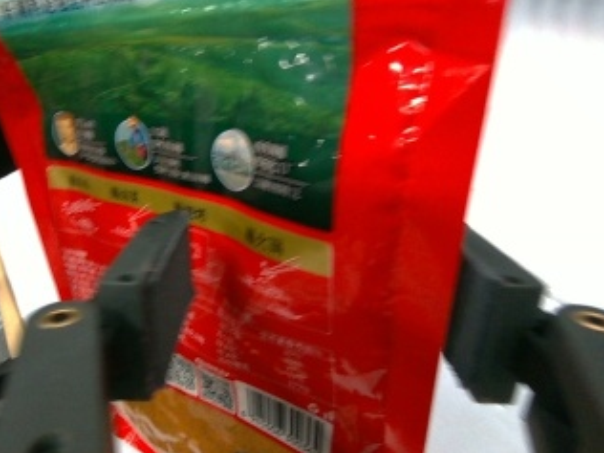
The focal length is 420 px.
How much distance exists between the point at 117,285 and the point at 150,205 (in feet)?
0.197

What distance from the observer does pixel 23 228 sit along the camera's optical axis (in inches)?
13.03

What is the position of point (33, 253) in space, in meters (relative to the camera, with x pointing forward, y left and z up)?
(0.307, 0.211, -0.021)

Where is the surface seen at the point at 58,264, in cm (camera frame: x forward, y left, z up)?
(15.2, 9.4, -1.5)

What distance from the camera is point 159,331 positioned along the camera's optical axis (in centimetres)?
7.5

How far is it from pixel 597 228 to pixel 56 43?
0.842 ft

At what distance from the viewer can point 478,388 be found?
0.081 metres

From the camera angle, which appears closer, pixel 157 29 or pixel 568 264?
pixel 157 29

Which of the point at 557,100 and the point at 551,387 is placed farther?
the point at 557,100

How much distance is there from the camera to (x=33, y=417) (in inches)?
1.96

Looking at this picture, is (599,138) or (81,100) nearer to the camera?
(81,100)

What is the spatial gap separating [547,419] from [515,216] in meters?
0.185

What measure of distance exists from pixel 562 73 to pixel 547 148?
0.154ft

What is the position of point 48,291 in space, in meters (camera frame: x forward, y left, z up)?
(0.276, 0.178, -0.046)

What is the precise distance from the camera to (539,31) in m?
0.272

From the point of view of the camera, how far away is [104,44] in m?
0.108

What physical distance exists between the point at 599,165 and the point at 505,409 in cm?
17.4

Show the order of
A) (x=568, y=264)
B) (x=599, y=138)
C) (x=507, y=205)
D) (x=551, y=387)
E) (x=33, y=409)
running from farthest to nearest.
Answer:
(x=599, y=138)
(x=507, y=205)
(x=568, y=264)
(x=551, y=387)
(x=33, y=409)

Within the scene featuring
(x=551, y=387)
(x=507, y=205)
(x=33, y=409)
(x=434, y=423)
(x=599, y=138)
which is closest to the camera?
(x=33, y=409)

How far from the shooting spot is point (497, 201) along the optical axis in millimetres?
250

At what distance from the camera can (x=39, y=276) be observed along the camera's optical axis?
0.287m

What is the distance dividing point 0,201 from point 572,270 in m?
0.445

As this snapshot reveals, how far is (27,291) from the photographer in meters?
0.279
